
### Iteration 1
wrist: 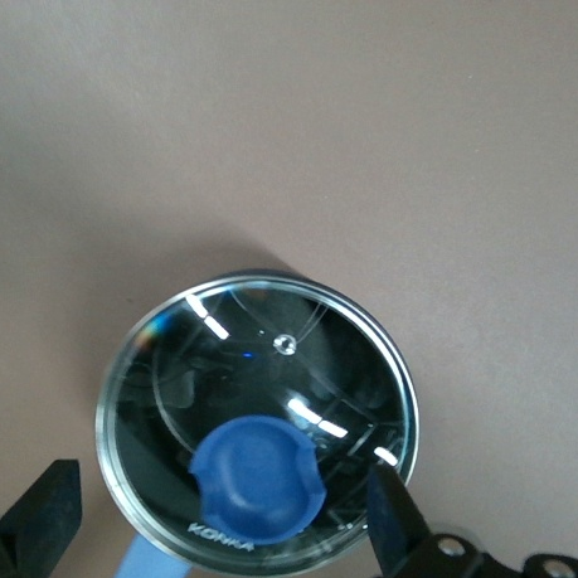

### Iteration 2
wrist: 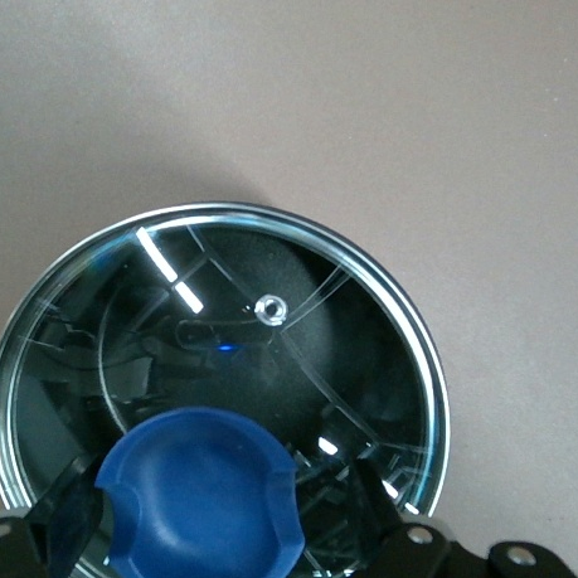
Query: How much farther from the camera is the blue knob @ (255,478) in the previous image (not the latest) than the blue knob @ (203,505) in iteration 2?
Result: 3 inches
